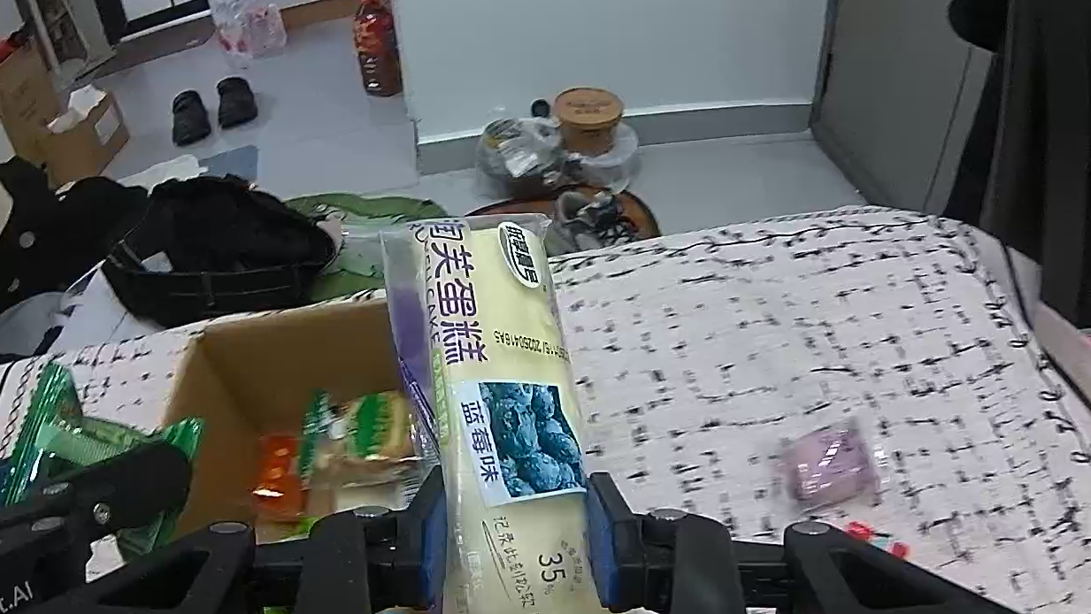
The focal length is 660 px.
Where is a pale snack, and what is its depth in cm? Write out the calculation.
Pixel: (502, 381)
Opposite edges: (438, 440), (580, 422)
Span in pixels = sqrt((580 - 438)^2 + (440 - 422)^2) = 143 px
Real span ≈ 3.1 cm
Distance = focal length * real span / span in pixels = 660 * 3.1 / 143 = 14.3 cm
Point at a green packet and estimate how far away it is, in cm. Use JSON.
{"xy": [59, 441], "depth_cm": 15.3}
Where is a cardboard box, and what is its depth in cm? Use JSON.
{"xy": [250, 373], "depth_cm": 32.9}
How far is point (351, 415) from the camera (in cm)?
31.9
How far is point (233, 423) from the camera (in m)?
0.329
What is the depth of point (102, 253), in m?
1.164
